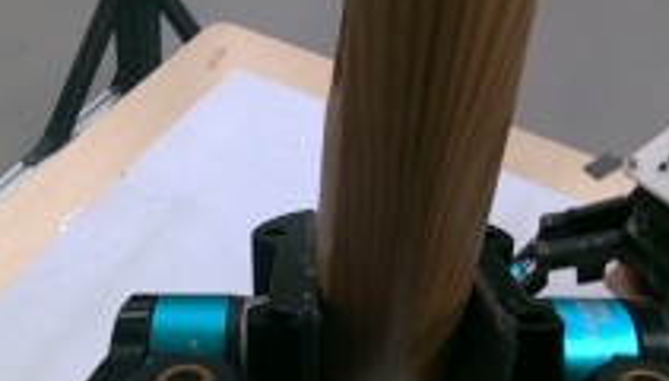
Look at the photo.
Prompt: Say the depth of the light-brown wooden handle near (423,144).
[A] 7.1 cm
[B] 10.0 cm
Response: A

Prompt: Along the viewing direction, how far away is the spot at (394,246)?
[A] 15.7 cm
[B] 7.8 cm
[C] 31.4 cm
Response: B

Prompt: From where the camera sits, does the spot at (613,49) lie nearer than the spot at (489,150)?
[A] No
[B] Yes
Response: A

Prompt: Measure the straight-line distance from the light-brown wooden handle near (423,144) to the spot at (315,11).
[A] 1705.1 cm
[B] 843.5 cm
[C] 417.3 cm
[D] 206.5 cm
Response: D

